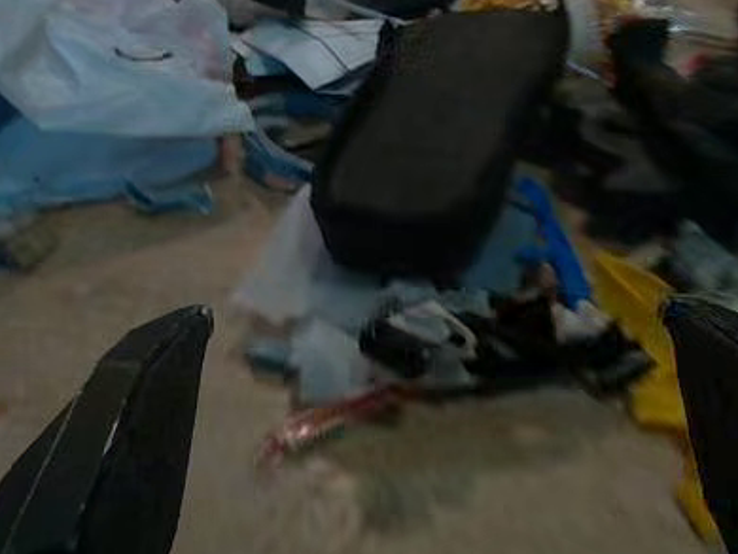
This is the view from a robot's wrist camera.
Is the distance from the camera to the red-and-white wrapper near (313,426) greater than the distance to the black pouch near (436,135)?
a: Yes
b: No
b
How far away does pixel (462,123) sit from the point where this was shot?
a: 8 centimetres
b: 31 centimetres
c: 16 centimetres
b
Of pixel (142,205) and pixel (313,280), which one is farther from the camera?
a: pixel (142,205)
b: pixel (313,280)
a
What is the Euclidean distance between the black pouch near (436,135) and the red-and-white wrapper near (313,426)?
a: 3 centimetres
b: 1 centimetre
c: 13 centimetres
d: 6 centimetres
c
